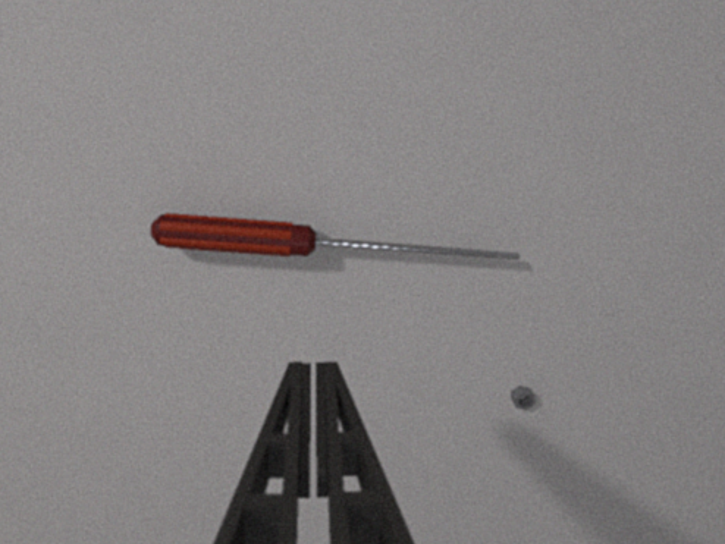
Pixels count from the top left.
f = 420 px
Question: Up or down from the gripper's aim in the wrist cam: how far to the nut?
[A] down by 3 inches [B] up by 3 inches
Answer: A

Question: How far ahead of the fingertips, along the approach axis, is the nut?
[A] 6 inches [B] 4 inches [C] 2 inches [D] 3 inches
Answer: D

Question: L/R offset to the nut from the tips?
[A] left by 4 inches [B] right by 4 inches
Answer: B

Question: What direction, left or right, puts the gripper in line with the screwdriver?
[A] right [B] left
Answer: B

